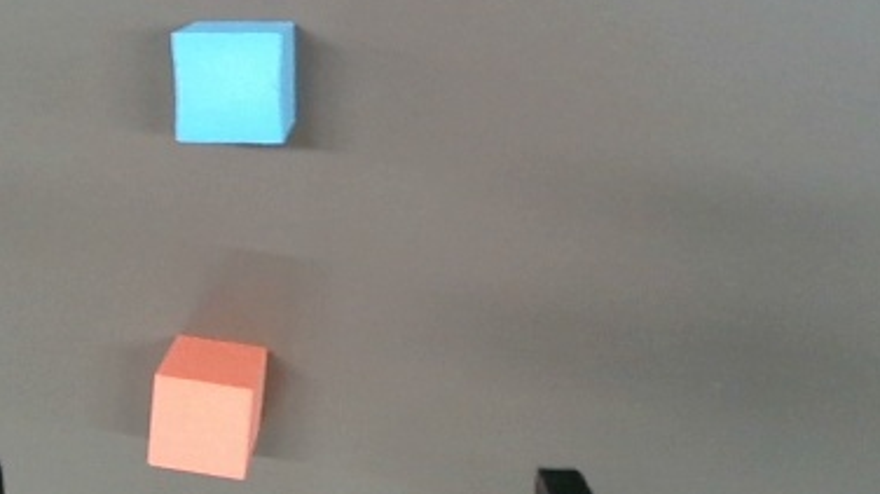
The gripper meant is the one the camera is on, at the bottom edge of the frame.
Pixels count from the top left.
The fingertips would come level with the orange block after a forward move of 37.1 cm.
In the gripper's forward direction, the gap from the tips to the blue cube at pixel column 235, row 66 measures 33.0 cm.
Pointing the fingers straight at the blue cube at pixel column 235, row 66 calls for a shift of 4.1 cm left and 7.1 cm up.
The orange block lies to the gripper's left.
